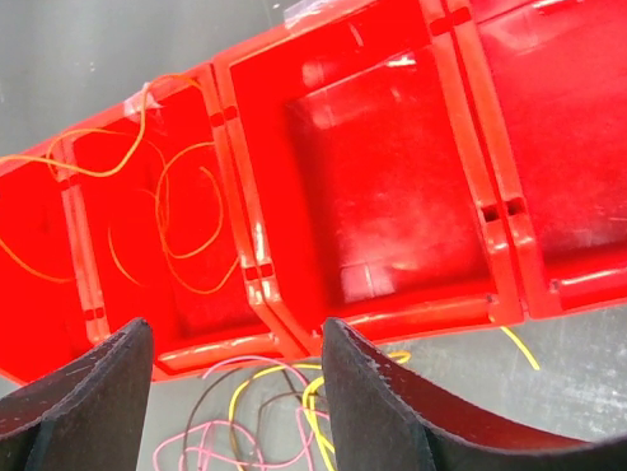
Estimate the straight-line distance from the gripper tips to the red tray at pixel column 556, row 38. 0.254m
